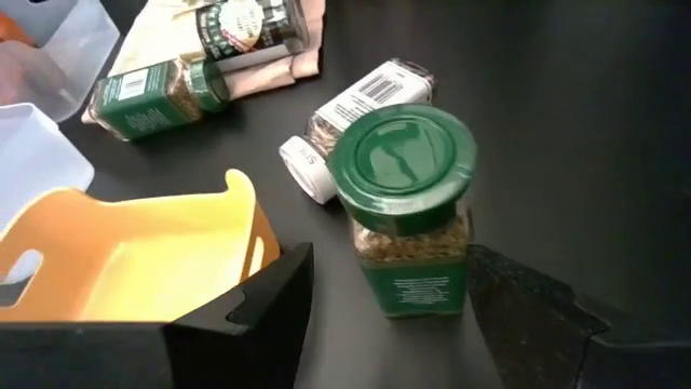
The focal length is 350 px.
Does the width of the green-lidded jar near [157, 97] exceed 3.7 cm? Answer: yes
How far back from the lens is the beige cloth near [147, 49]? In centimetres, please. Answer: 40.8 cm
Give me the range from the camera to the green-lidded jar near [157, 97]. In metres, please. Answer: 0.286 m
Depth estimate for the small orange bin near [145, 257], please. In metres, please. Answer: 0.238 m
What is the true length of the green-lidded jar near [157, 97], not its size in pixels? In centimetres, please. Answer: 11.3 cm
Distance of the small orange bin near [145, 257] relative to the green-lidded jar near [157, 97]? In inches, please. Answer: 5.3 in
